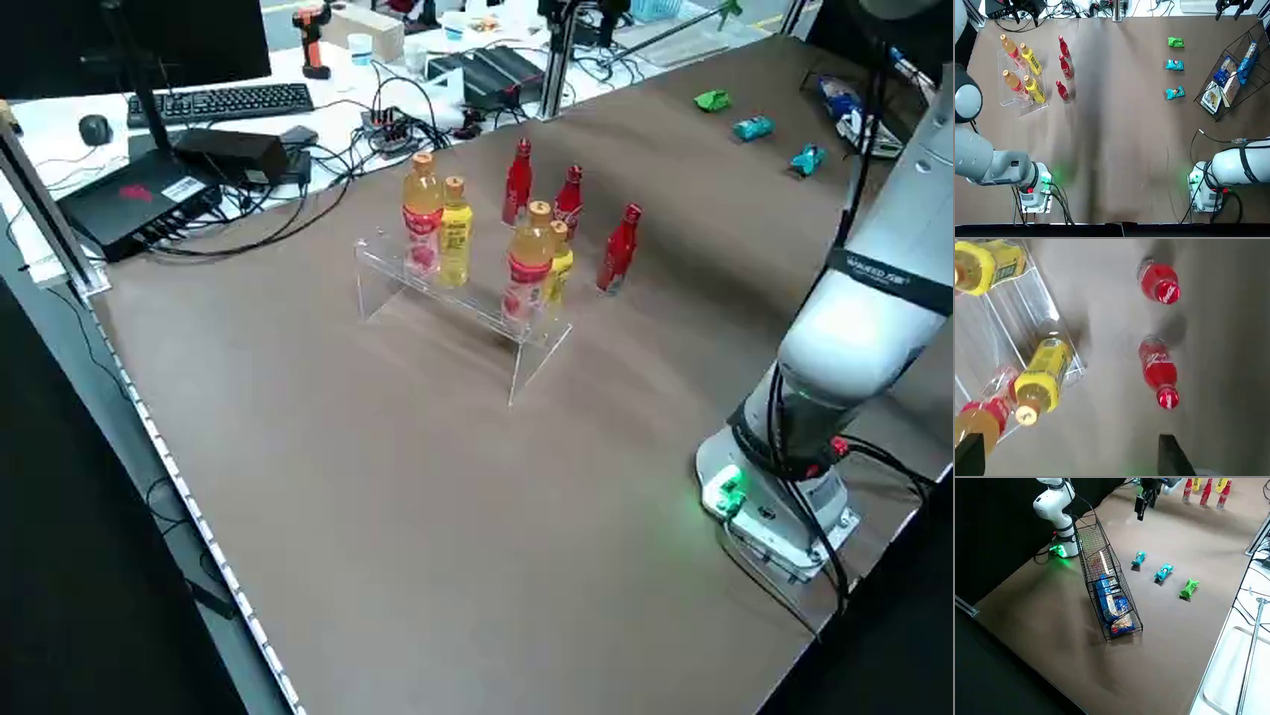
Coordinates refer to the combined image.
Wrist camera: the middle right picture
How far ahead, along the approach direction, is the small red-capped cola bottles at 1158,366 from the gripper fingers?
29.8 centimeters
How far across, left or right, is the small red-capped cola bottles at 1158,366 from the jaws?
right by 10.9 centimeters
